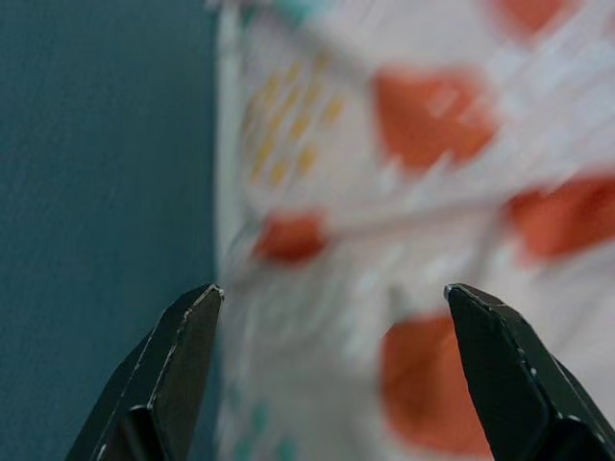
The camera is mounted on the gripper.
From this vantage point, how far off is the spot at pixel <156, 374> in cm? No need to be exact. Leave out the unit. 7
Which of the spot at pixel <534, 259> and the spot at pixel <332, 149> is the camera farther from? spot at pixel <332, 149>
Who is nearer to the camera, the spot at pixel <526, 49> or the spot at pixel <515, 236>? spot at pixel <515, 236>
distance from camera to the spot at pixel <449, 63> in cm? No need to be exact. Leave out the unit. 20
